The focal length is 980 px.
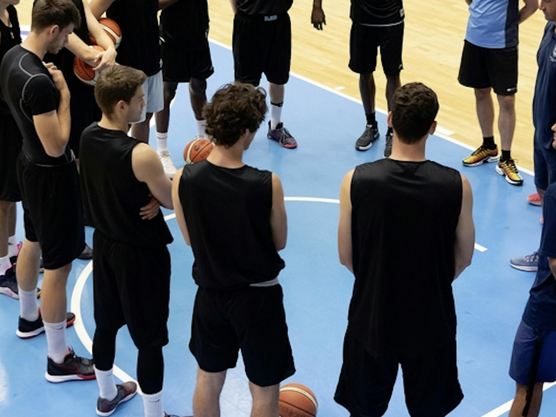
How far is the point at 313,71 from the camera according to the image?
10957 mm

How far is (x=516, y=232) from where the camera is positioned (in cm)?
796

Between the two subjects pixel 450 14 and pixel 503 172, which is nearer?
pixel 503 172

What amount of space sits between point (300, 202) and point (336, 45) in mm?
3786

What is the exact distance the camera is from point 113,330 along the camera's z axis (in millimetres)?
5551

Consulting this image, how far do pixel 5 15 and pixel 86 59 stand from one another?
59 cm

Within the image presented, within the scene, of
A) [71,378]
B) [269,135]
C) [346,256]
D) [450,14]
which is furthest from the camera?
[450,14]

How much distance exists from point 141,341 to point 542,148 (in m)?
3.28

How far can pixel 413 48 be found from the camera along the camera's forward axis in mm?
11502

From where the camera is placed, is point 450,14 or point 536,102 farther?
point 450,14

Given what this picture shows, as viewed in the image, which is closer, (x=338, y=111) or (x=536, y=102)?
(x=536, y=102)

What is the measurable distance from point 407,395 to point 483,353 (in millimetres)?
1948

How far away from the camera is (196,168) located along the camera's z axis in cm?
460

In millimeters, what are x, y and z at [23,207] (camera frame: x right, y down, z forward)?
(-1644, -5, 6376)

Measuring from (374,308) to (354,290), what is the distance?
18cm

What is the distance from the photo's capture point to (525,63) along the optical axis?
440 inches

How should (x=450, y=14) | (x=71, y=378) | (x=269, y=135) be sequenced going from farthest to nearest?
(x=450, y=14) → (x=269, y=135) → (x=71, y=378)

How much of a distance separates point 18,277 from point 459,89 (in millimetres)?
5755

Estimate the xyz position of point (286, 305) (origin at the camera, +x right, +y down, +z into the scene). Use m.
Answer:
(0.06, 0.69, 7.01)

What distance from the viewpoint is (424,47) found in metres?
11.5

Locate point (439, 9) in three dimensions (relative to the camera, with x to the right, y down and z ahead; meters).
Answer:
(2.12, -2.60, 12.83)

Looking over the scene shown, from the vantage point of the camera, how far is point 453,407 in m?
4.71

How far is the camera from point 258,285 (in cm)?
478
